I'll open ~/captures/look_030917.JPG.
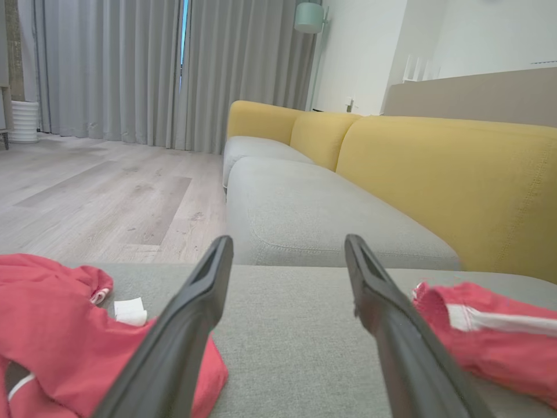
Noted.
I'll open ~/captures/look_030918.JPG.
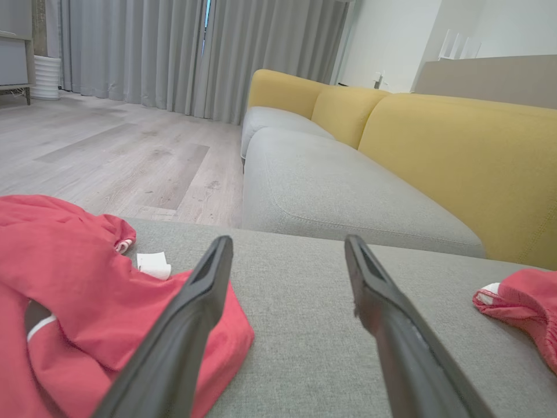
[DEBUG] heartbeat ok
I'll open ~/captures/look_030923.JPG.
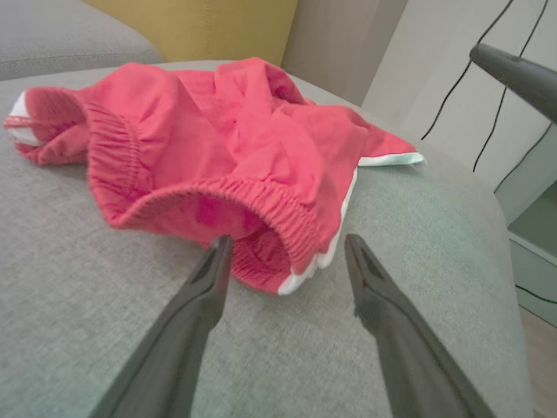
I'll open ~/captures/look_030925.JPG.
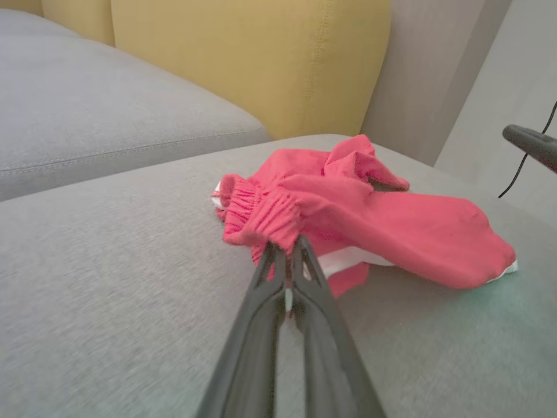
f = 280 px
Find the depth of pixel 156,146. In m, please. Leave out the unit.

0.48

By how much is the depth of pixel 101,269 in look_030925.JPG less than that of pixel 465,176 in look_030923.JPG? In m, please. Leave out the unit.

0.21

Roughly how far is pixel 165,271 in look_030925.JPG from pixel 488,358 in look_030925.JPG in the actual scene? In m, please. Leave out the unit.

0.23

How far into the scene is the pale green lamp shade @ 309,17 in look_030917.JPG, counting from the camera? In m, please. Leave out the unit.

2.79

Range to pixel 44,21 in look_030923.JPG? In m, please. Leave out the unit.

0.42

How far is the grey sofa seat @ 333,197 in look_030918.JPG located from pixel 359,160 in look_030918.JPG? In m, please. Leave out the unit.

0.52

